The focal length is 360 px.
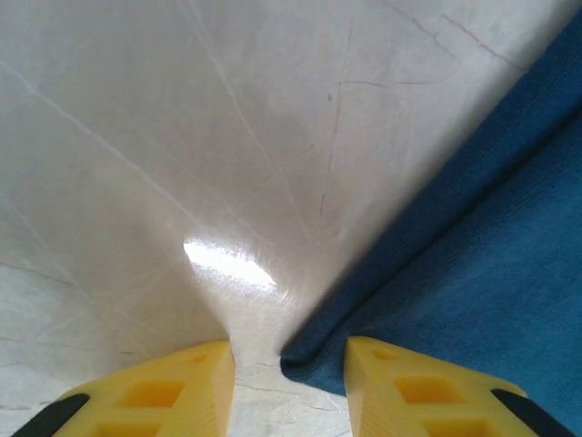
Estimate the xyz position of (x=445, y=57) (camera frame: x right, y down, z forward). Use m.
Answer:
(0.029, -0.029, 0.064)

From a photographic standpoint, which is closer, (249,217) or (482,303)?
(249,217)

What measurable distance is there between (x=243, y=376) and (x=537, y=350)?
0.094m

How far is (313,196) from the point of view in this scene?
2.84 inches

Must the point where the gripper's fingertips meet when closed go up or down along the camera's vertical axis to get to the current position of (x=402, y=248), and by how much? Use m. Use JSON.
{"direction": "up", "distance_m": 0.028}

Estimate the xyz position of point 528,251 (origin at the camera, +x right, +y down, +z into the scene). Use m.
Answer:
(0.061, 0.008, 0.088)

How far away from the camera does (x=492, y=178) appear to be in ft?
0.257

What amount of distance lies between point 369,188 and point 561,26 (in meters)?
0.047

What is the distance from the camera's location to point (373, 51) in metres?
0.059

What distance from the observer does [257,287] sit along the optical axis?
81 mm

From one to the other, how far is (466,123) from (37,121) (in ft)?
0.251

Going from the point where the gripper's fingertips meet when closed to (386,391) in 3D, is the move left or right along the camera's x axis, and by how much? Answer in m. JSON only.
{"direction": "right", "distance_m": 0.017}

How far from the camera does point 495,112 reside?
0.073 metres

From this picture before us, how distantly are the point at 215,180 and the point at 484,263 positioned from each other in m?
0.066

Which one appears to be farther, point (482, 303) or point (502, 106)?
point (482, 303)

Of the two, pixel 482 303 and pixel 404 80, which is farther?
pixel 482 303

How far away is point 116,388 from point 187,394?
0.014m

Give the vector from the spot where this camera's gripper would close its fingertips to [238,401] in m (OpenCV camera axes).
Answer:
(-0.015, 0.019, 0.012)

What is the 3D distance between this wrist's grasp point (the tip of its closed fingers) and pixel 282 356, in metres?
0.006

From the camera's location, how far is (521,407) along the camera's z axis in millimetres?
58

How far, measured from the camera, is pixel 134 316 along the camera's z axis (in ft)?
0.247

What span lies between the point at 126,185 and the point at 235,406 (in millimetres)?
78

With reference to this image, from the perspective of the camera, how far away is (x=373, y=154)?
71 mm

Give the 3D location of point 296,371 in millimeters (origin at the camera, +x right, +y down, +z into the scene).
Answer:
(3, 42, 99)

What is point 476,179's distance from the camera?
78 mm
